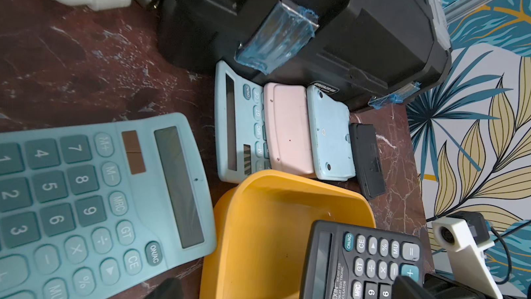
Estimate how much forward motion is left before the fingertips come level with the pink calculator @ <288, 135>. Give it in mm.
205 mm
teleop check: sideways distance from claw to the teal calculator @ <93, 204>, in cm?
Left: 14.1 cm
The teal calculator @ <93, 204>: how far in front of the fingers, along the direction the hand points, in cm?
6.7 cm
